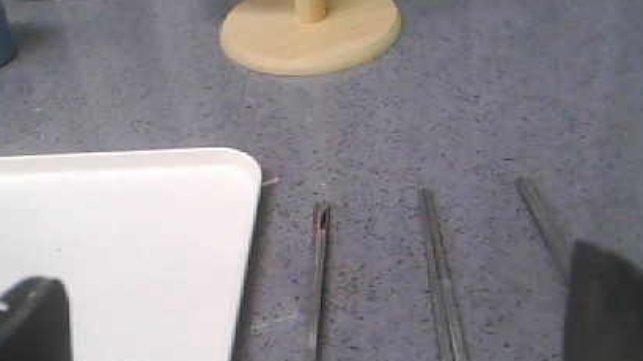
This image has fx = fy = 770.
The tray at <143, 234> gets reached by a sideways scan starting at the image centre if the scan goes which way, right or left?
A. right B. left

B

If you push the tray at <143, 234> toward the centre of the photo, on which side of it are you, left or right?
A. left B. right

A

